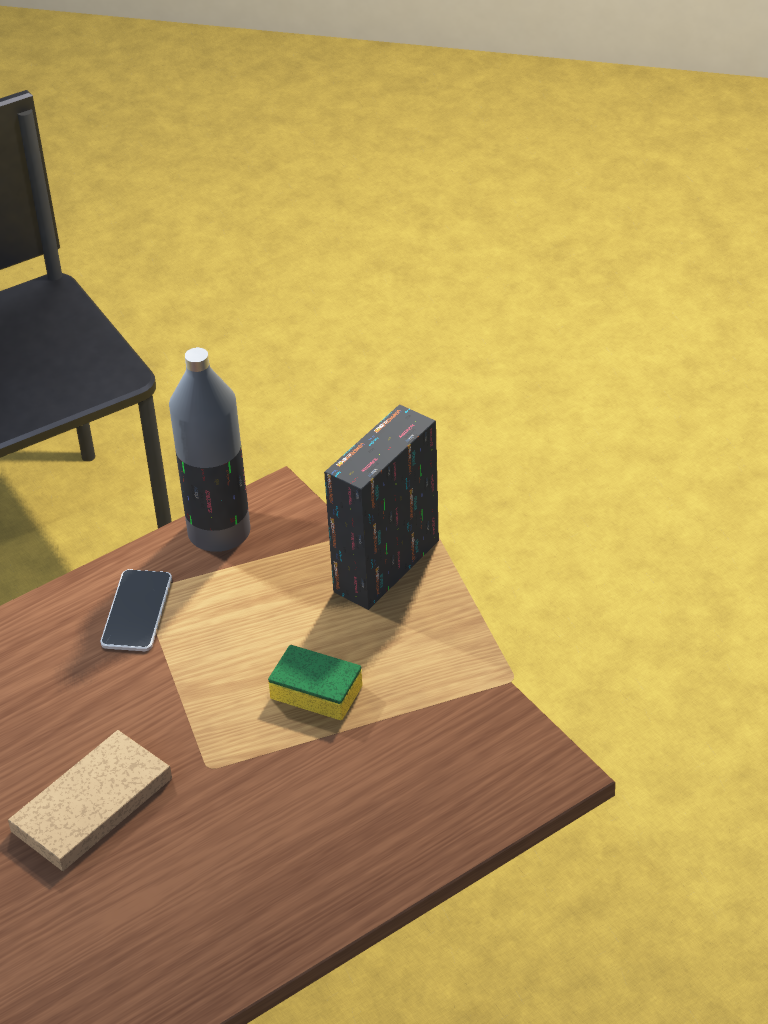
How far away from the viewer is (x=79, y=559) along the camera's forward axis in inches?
150.96

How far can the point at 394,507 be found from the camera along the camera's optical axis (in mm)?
2567

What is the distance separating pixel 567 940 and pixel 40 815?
111.0 centimetres

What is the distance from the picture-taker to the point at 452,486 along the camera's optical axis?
394.9 cm

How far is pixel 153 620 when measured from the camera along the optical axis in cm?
261.3

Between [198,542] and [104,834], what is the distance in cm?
49.9

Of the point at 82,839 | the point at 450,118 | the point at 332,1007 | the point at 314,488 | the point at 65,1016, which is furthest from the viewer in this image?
the point at 450,118

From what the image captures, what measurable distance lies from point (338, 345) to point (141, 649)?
1810mm

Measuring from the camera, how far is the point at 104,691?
99.82 inches

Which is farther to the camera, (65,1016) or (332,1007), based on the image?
(332,1007)

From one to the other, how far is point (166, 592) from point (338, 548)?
0.251 metres

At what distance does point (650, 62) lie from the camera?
508.3 cm

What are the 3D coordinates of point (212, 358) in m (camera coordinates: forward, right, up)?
(4.276, -0.372, 0.333)

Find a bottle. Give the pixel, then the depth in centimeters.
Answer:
(209,457), 259.8 centimeters

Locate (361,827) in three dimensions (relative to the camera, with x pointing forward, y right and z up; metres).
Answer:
(2.361, -0.027, -0.378)

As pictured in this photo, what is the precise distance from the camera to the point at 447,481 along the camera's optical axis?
3.960 m

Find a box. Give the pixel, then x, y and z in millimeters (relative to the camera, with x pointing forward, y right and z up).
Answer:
(90, 800), at (2375, -354, -348)

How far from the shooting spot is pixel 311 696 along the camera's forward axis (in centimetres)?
247.5

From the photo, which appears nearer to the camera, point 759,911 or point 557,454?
point 759,911
